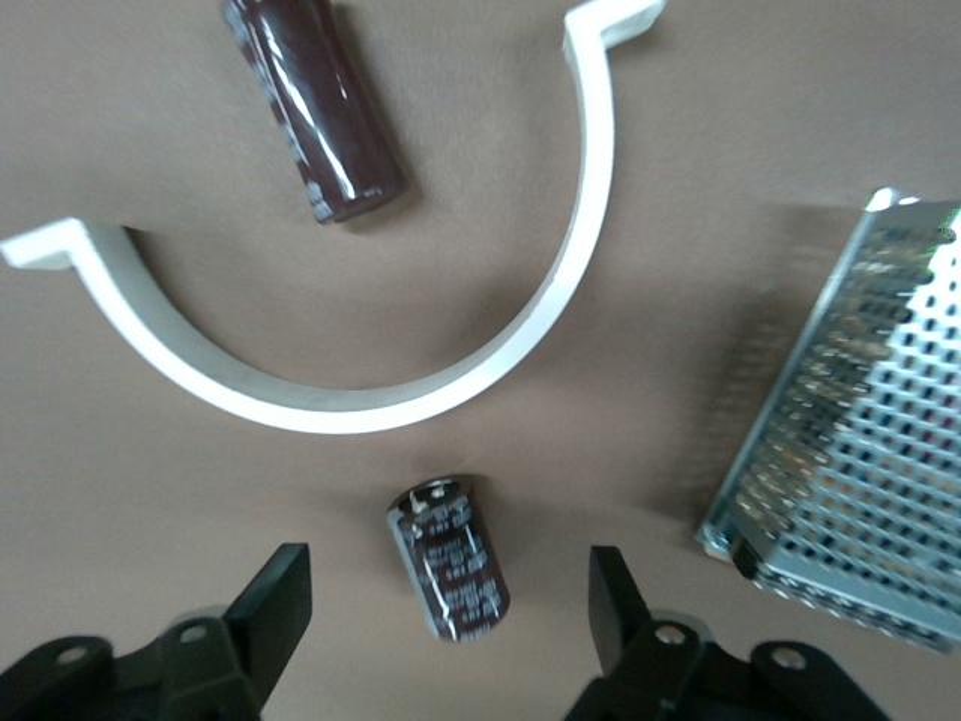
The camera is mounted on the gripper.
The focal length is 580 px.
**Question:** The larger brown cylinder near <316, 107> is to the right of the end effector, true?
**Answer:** No

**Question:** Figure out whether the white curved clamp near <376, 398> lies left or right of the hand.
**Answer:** Left, judging by the image.

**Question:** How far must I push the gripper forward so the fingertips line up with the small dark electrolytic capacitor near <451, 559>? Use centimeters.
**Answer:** Approximately 2.3 cm.

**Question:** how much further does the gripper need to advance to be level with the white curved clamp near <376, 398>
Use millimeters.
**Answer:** Roughly 28 mm.

